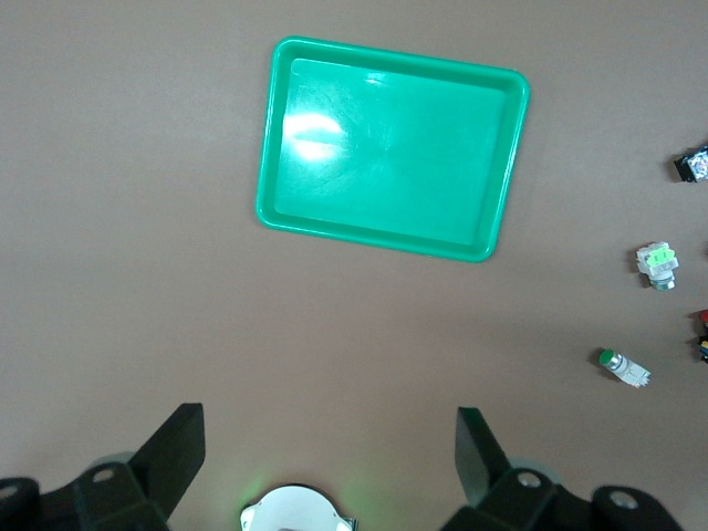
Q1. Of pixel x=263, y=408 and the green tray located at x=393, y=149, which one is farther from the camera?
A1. pixel x=263, y=408

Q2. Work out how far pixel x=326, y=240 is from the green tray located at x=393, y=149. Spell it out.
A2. sixteen centimetres

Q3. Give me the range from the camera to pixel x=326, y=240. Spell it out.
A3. sixty-three centimetres

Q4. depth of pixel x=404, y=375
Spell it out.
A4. sixty-six centimetres

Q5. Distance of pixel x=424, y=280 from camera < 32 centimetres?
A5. nope

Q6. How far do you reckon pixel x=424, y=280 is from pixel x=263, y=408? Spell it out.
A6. thirty-three centimetres

